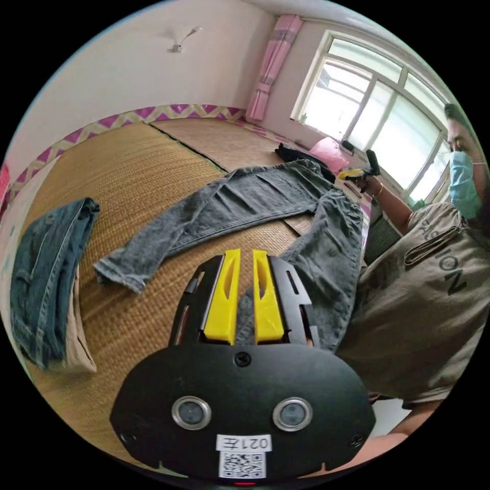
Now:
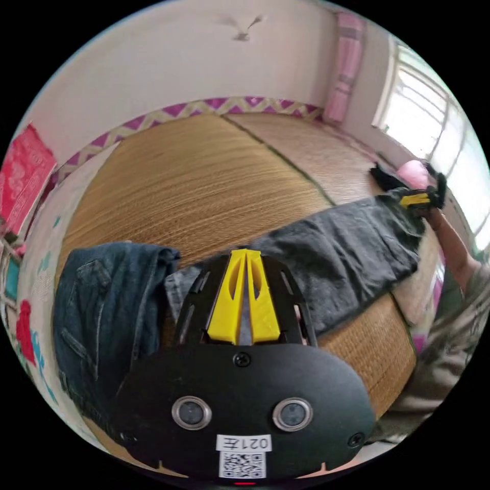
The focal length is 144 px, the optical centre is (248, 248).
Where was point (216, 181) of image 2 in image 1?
[132, 169]
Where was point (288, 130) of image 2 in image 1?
[205, 130]
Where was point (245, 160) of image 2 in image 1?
[158, 153]
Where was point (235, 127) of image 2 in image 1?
[158, 132]
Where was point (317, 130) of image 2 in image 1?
[236, 129]
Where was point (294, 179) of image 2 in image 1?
[193, 159]
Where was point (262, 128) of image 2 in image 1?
[181, 131]
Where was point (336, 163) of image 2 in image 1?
[240, 148]
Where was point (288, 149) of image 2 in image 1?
[197, 142]
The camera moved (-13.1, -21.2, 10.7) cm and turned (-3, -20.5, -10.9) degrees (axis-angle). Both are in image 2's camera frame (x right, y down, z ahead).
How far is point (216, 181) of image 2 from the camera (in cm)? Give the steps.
Match in image 1: (132, 169)
Lens distortion: too large to triangulate
Depth by eye ≈ 45.4 cm
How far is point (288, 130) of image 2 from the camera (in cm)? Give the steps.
Match in image 1: (205, 130)
Lens distortion: too large to triangulate
Depth by eye ≈ 90.3 cm
